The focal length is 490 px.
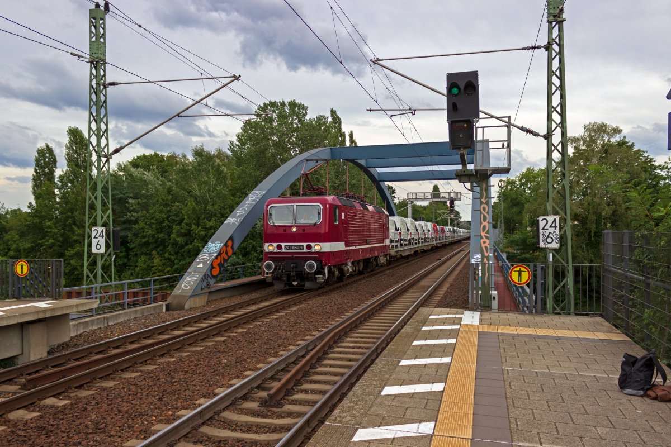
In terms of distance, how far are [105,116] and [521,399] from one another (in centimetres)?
1548

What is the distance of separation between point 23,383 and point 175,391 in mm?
2201

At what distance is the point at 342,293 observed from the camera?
666 inches

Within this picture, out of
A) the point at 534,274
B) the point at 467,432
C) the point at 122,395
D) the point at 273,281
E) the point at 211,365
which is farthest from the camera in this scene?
the point at 534,274

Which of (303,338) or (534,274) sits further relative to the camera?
(534,274)

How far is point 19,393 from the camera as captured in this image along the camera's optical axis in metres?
6.69

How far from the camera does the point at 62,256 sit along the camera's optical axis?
43156 millimetres

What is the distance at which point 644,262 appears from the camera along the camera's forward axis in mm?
8039

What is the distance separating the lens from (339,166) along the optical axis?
42.6 meters

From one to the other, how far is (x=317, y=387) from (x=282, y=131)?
107 feet

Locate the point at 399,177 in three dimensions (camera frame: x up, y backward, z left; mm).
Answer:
(3887, -41469, -5395)

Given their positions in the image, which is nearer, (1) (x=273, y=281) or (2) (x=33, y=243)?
(1) (x=273, y=281)

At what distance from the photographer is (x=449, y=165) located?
35.3 m

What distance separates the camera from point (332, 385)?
6.88 m

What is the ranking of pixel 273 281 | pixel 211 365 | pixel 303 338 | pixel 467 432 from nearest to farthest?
pixel 467 432, pixel 211 365, pixel 303 338, pixel 273 281

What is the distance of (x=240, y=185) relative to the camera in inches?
1575

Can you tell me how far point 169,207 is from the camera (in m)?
39.7

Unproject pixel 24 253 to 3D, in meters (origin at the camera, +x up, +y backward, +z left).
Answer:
(-2.77, -44.66, 28.24)

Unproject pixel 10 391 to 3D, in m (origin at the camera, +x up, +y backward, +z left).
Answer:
(-2.29, -6.70, 4.43)

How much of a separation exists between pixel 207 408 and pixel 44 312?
4.41m

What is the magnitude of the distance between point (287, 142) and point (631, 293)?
31.5m

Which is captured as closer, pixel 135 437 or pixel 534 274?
pixel 135 437

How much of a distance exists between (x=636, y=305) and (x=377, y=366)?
17.1 feet
